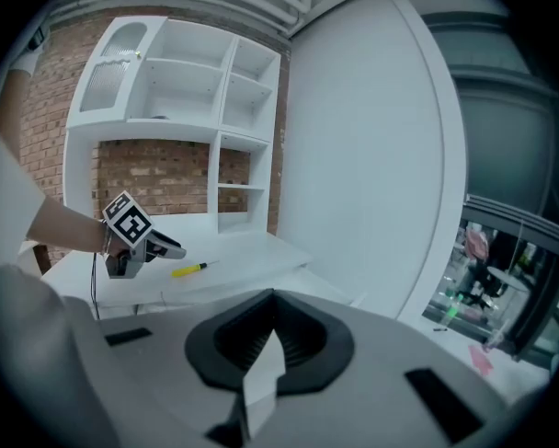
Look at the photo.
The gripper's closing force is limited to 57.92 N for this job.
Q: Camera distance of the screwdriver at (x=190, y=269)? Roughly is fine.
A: 348 mm
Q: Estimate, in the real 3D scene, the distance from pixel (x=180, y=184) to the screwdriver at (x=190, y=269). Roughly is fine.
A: 601 mm
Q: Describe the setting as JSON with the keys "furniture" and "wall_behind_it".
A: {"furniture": "white desk with a shelving hutch", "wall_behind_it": "brick"}
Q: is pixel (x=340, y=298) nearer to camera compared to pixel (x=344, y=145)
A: yep
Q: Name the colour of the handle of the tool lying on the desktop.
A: Yellow
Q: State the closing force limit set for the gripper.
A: The gripper's closing force limit is 57.92 N.
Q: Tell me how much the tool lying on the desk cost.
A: I can't tell what the tool cost from a photo.
